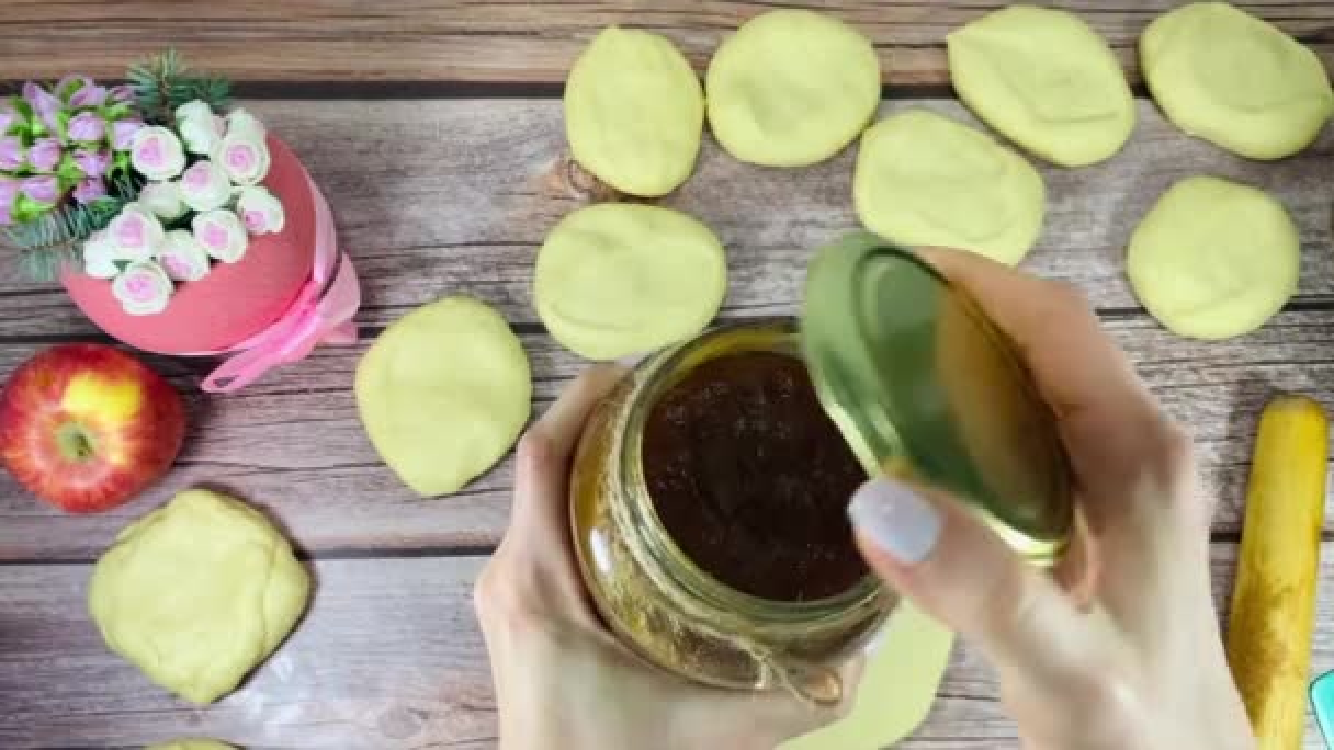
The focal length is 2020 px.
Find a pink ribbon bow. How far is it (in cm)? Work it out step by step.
Location: (303, 314)
Edge pixels: (231, 391), (345, 253)
Span in the image = sqrt((345 - 231)**2 + (391 - 253)**2) = 179 px
Real span ~ 6.6 cm
Distance from the camera = focal length * real span / span in the image = 2020 * 6.6 / 179 = 74.5 cm
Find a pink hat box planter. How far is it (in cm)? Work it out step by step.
Location: (240, 286)
Edge pixels: (115, 336), (336, 253)
Span in the image = sqrt((336 - 115)**2 + (336 - 253)**2) = 236 px
Real span ~ 8.2 cm
Distance from the camera = focal length * real span / span in the image = 2020 * 8.2 / 236 = 70.2 cm
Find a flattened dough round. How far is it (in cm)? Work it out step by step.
Location: (198, 593)
Edge pixels: (99, 628), (295, 558)
Span in the image = sqrt((295 - 99)**2 + (628 - 558)**2) = 208 px
Real span ~ 7.7 cm
Distance from the camera = focal length * real span / span in the image = 2020 * 7.7 / 208 = 74.8 cm
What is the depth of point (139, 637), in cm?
75.2
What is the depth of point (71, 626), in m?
0.766
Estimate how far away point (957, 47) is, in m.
0.790
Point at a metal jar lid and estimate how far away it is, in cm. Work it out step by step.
Location: (933, 391)
Edge pixels: (817, 255), (1067, 538)
Span in the image = sqrt((1067 - 817)**2 + (538 - 255)**2) = 378 px
Real span ~ 9.3 cm
Distance from the camera = focal length * real span / span in the image = 2020 * 9.3 / 378 = 49.7 cm
